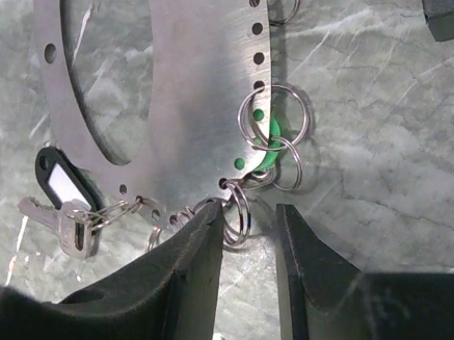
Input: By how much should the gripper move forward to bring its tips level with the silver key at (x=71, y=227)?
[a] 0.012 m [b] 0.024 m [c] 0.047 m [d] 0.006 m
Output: [b] 0.024 m
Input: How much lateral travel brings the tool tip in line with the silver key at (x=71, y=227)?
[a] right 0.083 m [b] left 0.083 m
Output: [b] left 0.083 m
